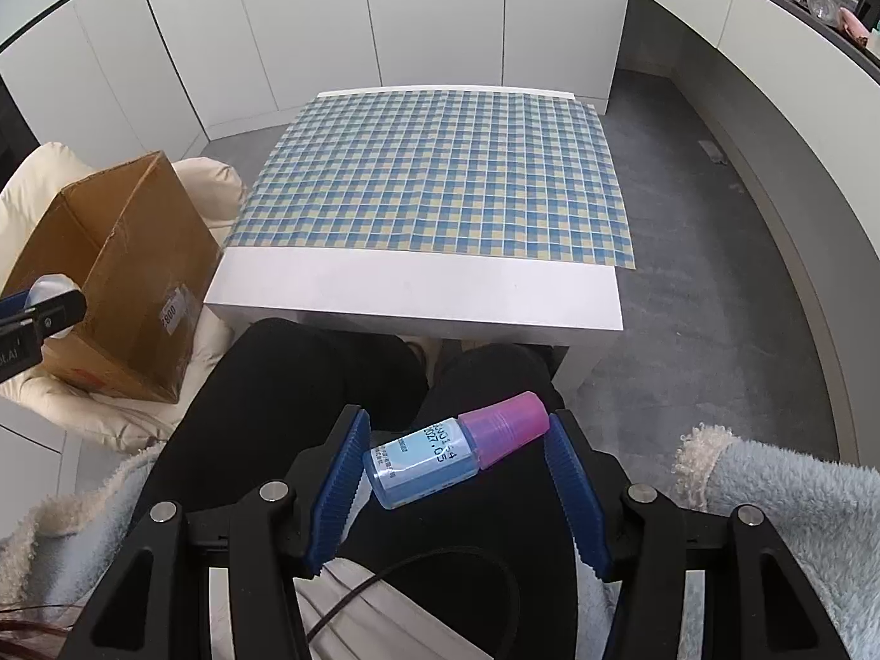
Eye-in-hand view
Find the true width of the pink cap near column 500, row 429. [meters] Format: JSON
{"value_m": 0.015}

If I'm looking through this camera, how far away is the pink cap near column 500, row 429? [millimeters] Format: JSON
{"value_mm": 110}

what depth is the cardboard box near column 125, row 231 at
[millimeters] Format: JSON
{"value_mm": 327}

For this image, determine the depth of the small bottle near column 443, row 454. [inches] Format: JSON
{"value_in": 4.0}

